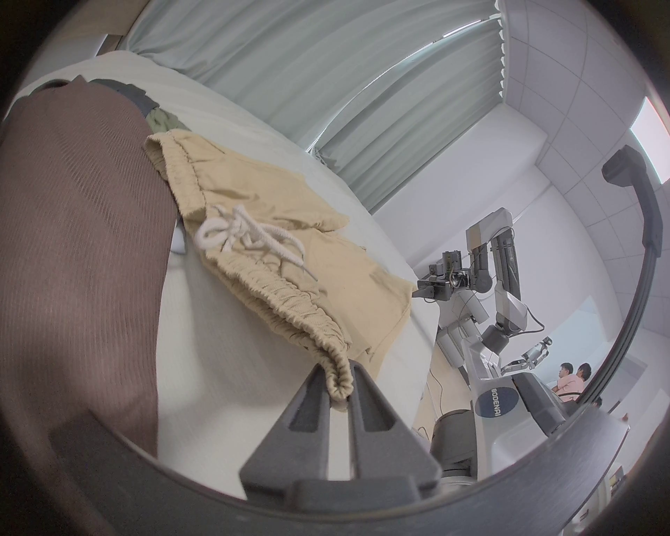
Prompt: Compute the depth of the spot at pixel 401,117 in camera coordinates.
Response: It's 127.5 centimeters away.

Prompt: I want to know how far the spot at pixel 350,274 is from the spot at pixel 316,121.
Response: Estimated: 131.4 centimeters.

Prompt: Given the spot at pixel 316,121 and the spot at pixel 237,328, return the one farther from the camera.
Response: The more distant is the spot at pixel 316,121.

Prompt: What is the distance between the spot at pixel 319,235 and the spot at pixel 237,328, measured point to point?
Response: Approximately 24.2 centimeters.

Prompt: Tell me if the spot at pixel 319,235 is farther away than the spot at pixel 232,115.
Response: nope

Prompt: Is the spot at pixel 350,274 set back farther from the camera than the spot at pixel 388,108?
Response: nope

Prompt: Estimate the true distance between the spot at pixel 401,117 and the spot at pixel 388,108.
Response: Best guess: 21.8 centimeters.

